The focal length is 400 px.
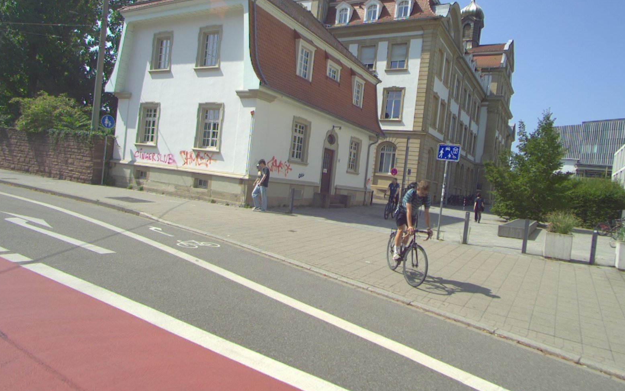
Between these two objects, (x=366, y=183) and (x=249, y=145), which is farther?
(x=366, y=183)

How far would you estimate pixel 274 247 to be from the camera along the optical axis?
8.68 meters

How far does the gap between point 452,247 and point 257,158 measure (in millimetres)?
8104

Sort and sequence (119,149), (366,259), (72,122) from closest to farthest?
(366,259), (119,149), (72,122)

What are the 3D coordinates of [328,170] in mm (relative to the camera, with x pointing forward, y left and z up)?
(20446, -836, 1223)

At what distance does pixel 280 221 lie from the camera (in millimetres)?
12541

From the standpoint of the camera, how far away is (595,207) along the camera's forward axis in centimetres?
2853

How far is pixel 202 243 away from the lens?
850 cm

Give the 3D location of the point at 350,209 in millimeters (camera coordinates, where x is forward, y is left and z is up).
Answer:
(19936, -1942, -686)

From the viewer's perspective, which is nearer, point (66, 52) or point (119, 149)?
point (119, 149)

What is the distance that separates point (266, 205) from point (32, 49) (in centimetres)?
2357

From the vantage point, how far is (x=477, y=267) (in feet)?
27.5

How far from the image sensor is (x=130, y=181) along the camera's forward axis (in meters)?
18.7

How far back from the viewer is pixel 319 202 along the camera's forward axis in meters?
18.8

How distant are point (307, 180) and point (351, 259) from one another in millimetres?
10543

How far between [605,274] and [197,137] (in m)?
14.4

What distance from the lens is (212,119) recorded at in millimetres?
16403

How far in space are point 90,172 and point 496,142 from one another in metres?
53.6

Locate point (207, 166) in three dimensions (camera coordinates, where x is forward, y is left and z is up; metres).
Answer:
(16.29, 4.26, 1.15)

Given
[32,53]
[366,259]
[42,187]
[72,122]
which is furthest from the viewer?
[32,53]

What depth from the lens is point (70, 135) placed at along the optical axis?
1981 centimetres

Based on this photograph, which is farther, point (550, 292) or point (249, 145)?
point (249, 145)

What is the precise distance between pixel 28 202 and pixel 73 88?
58.7ft
